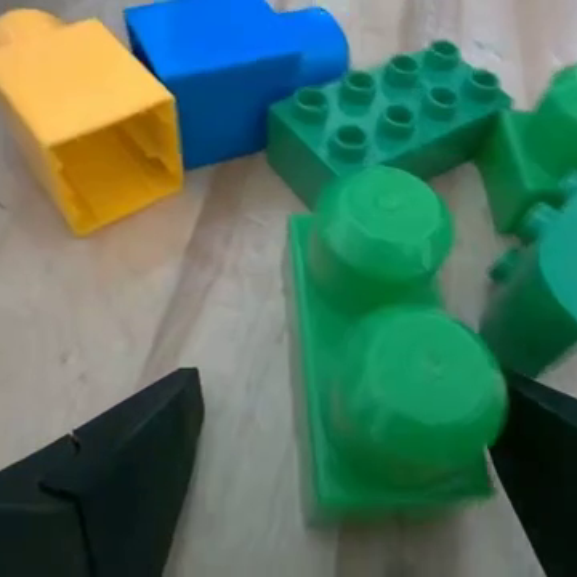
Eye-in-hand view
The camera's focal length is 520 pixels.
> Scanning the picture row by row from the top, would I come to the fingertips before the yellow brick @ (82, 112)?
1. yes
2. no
2
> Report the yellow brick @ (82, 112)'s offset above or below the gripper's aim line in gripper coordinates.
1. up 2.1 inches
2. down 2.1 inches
1
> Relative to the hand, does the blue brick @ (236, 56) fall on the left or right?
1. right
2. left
2
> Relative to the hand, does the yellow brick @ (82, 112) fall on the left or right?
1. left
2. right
1
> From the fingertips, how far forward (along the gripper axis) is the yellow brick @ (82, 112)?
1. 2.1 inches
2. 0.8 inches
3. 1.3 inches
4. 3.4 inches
2
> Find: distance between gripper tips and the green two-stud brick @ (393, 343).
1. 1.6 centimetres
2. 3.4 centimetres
2
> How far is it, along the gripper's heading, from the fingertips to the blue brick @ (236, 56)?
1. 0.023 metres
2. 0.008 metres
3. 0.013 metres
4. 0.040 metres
4
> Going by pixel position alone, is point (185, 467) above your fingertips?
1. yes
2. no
2
